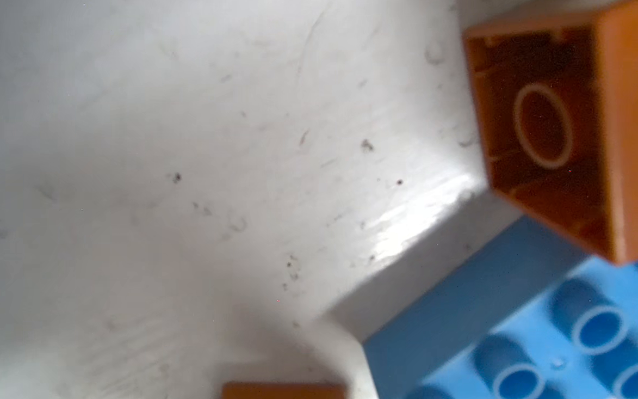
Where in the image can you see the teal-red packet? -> No teal-red packet visible
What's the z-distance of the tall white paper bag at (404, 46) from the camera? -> Not in this picture
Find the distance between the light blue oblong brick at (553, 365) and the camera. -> Roughly 7.5 centimeters
